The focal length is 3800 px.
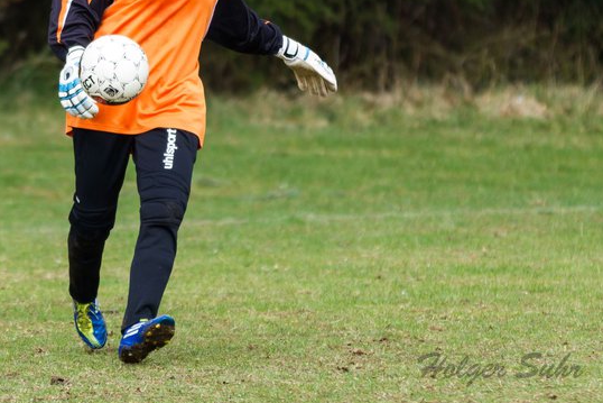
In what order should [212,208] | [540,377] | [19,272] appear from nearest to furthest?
[540,377], [19,272], [212,208]

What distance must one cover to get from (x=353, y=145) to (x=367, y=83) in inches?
327

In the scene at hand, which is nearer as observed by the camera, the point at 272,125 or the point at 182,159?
the point at 182,159

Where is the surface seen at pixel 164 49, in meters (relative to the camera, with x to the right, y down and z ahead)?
(-0.51, -0.56, 14.12)

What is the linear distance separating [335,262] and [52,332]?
15.5 ft

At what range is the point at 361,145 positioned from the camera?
112 feet

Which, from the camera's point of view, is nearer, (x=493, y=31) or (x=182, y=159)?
(x=182, y=159)

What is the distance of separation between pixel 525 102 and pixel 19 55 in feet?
21.7

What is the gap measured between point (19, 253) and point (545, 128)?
15.6m

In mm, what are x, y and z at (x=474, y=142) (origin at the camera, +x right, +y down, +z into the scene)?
(1572, -540, 34593)

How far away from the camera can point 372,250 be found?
69.0 feet

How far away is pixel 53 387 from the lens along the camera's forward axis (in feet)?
41.8

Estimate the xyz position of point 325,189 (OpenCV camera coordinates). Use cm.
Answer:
(18, -9, 2808)

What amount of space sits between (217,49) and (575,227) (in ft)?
61.7

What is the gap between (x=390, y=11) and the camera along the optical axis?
4186cm

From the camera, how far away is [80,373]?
13.4 metres

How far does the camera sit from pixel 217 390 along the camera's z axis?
12.6 metres

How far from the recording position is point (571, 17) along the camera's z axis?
138 ft

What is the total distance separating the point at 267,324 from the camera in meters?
15.7

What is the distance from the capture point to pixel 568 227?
75.6ft

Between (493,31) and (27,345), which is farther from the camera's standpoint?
(493,31)

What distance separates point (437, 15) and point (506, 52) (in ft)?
3.25

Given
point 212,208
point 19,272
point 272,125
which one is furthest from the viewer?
point 272,125
